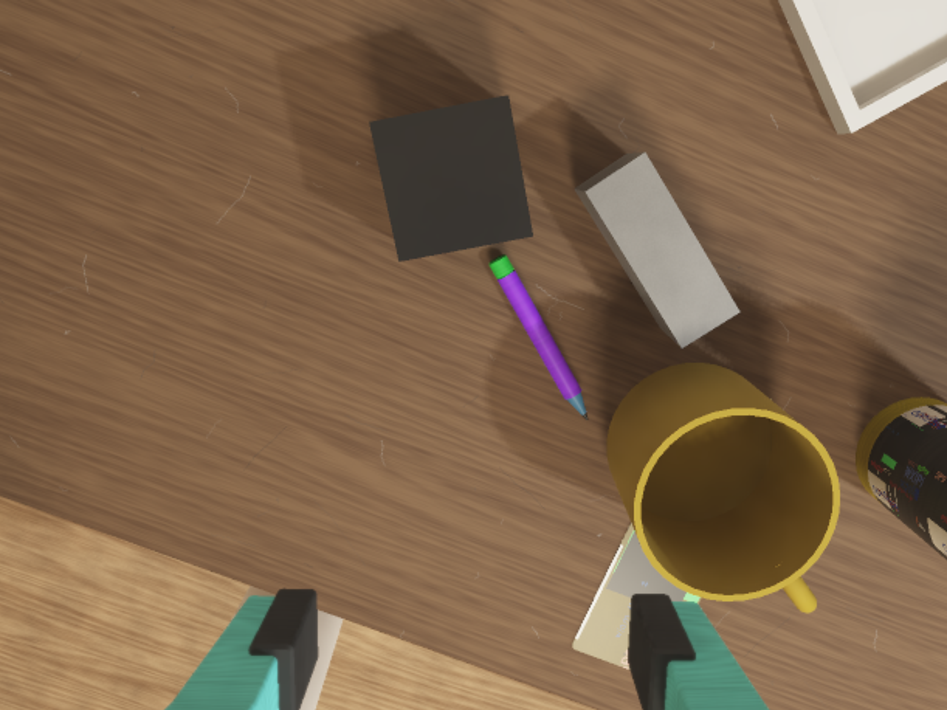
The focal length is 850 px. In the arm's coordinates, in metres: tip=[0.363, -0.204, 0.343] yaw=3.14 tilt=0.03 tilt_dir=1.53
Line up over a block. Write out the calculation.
Block: pixel (451, 179)
Spot straight below the gripper: (480, 314)
Gap right in the picture ≈ -0.012 m
Gap up in the picture ≈ 0.067 m
Picture right, in the arm's axes = (cos(yaw), sin(yaw)) = (cos(3.14), sin(3.14)) = (-1.000, 0.002)
Picture up, in the arm's axes = (-sin(yaw), cos(yaw)) = (-0.002, -1.000)
Move = gap right × picture right + gap up × picture up = -0.012 × (-1.000, 0.002) + 0.067 × (-0.002, -1.000) = (0.012, -0.067) m
Target = tip + move = (0.363, -0.204) + (0.012, -0.067) = (0.375, -0.271) m
Length of the move = √(0.012² + (-0.067)²) = 0.068 m
Lined up already (within 0.02 m)? 0.068 ≥ 0.02, so no
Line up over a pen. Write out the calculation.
Pen: pixel (538, 332)
Spot straight below the gripper: (480, 314)
Gap right in the picture ≈ 0.029 m
Gap up in the picture ≈ -0.007 m
Picture right, in the arm's axes = (cos(yaw), sin(yaw)) = (cos(3.14), sin(3.14)) = (-1.000, 0.002)
Picture up, in the arm's axes = (-sin(yaw), cos(yaw)) = (-0.002, -1.000)
Move = gap right × picture right + gap up × picture up = 0.029 × (-1.000, 0.002) + (-0.007) × (-0.002, -1.000) = (-0.029, 0.007) m
Target = tip + move = (0.363, -0.204) + (-0.029, 0.007) = (0.334, -0.197) m
Length of the move = √((-0.029)² + 0.007²) = 0.030 m
Lined up already (within 0.02 m)? 0.030 ≥ 0.02, so no
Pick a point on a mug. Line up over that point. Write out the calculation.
Mug: pixel (723, 484)
Spot straight below the gripper: (480, 314)
Gap right in the picture ≈ 0.128 m
Gap up in the picture ≈ -0.087 m
Picture right, in the arm's axes = (cos(yaw), sin(yaw)) = (cos(3.14), sin(3.14)) = (-1.000, 0.002)
Picture up, in the arm's axes = (-sin(yaw), cos(yaw)) = (-0.002, -1.000)
Move = gap right × picture right + gap up × picture up = 0.128 × (-1.000, 0.002) + (-0.087) × (-0.002, -1.000) = (-0.128, 0.087) m
Target = tip + move = (0.363, -0.204) + (-0.128, 0.087) = (0.235, -0.117) m
Length of the move = √((-0.128)² + 0.087²) = 0.155 m
Lined up already (within 0.02 m)? 0.155 ≥ 0.02, so no
